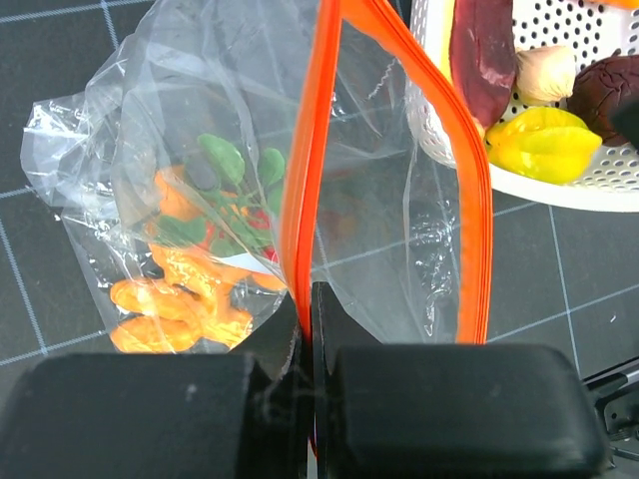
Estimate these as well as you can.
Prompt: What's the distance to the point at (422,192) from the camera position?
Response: Roughly 31.4 centimeters.

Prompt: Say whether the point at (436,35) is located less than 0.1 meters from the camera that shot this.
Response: no

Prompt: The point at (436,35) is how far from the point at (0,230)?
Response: About 30.3 centimeters apart.

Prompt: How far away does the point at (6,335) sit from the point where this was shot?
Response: 26.2 centimeters, roughly.

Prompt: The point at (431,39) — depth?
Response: Its depth is about 22.5 centimeters.

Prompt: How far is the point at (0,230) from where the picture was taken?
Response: Looks like 25.8 centimeters.

